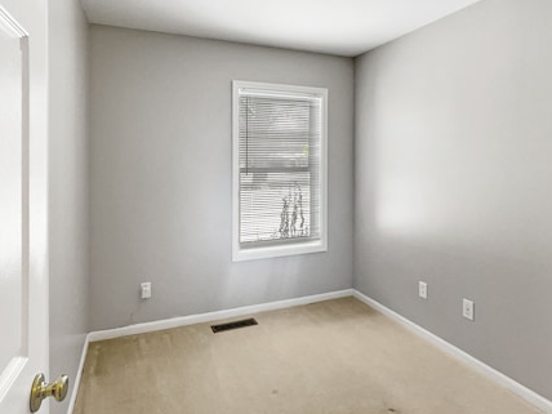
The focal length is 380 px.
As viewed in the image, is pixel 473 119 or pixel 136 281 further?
pixel 136 281

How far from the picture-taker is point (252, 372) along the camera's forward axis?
2.57m

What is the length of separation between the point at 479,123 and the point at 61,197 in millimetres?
2529

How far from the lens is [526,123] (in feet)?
7.12

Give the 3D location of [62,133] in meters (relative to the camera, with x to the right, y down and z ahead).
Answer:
(-1.07, -0.37, 1.87)

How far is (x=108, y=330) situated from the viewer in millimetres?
3037

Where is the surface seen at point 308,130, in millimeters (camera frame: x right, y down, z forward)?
(326, -763, 3689)

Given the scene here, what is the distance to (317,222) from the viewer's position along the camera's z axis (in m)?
3.80

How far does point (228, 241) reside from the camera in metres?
3.37

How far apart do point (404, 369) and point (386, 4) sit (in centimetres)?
246

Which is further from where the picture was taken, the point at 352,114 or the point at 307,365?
the point at 352,114

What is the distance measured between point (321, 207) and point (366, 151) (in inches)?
27.4

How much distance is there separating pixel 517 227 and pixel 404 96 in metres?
1.40

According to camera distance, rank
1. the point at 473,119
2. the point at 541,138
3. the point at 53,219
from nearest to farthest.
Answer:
the point at 53,219 < the point at 541,138 < the point at 473,119

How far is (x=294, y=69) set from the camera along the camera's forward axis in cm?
347

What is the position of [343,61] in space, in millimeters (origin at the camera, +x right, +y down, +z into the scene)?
(679, -1469, 3681)

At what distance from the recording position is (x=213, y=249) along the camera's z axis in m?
3.33

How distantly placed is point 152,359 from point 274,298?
1228 millimetres

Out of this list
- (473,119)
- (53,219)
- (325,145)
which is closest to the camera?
(53,219)

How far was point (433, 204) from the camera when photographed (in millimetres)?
2888

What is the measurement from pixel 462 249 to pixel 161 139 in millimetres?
2431

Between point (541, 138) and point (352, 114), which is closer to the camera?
point (541, 138)

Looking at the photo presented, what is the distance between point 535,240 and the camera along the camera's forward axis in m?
2.17
